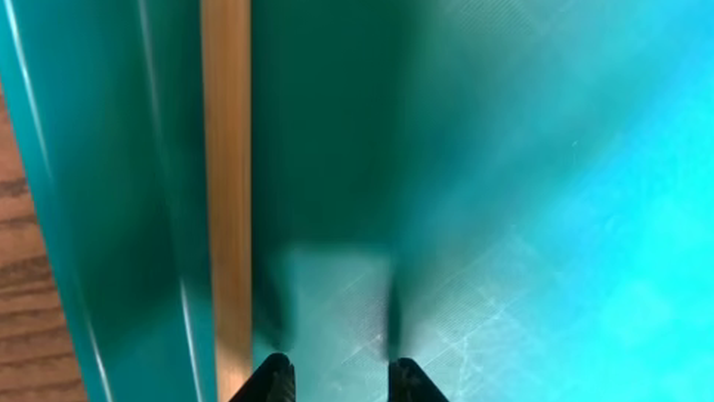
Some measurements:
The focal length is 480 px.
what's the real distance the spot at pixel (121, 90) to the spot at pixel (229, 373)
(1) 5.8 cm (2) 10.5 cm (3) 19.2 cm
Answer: 1
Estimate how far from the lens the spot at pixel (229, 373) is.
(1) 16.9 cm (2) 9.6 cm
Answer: 2
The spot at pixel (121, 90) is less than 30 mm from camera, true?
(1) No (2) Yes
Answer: 1
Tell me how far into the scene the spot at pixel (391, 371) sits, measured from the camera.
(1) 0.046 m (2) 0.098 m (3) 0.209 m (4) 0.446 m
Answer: 2
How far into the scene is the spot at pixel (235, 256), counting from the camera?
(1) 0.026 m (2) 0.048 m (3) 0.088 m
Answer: 3
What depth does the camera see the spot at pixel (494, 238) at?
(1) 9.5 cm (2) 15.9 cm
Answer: 1
